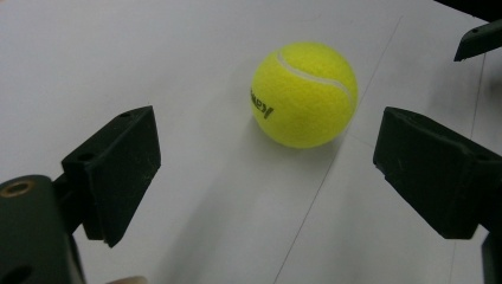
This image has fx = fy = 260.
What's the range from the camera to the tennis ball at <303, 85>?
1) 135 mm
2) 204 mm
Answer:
1
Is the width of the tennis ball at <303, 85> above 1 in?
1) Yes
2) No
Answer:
1
